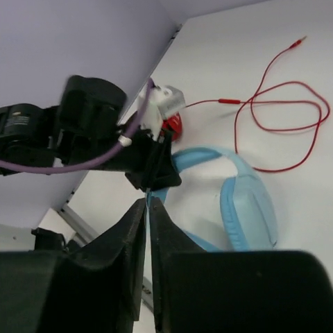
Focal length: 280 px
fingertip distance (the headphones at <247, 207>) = 23cm.
